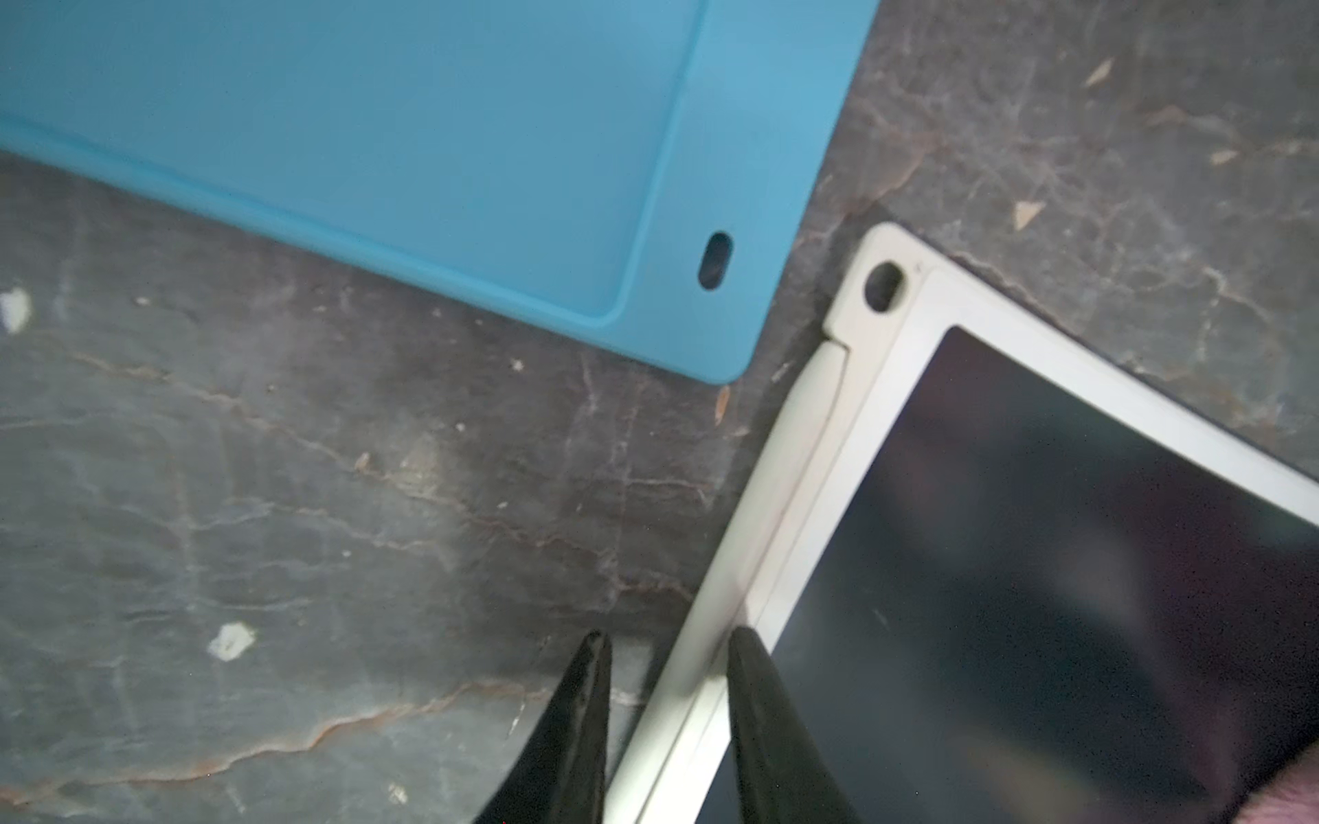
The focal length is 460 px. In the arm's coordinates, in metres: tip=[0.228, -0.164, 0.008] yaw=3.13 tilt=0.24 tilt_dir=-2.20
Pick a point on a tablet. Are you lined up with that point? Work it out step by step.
Tablet: pixel (1019, 562)
Where the gripper would land: (664, 663)
Gap right in the image ≈ 0.076 m
Gap up in the image ≈ 0.017 m
Image right, in the arm's axes = (cos(yaw), sin(yaw)) = (cos(3.13), sin(3.13)) = (-1.000, 0.012)
Image up, in the arm's axes = (-sin(yaw), cos(yaw)) = (-0.012, -1.000)
Move = gap right * image right + gap up * image up = 0.076 * (-1.000, 0.012) + 0.017 * (-0.012, -1.000) = (-0.076, -0.016) m
Goal = tip + move = (0.228, -0.164) + (-0.076, -0.016) = (0.152, -0.180) m
Distance to move = sqrt((-0.076)^2 + (-0.016)^2) = 0.078 m
Lined up (within 0.02 m)? 0.078 >= 0.02, so no
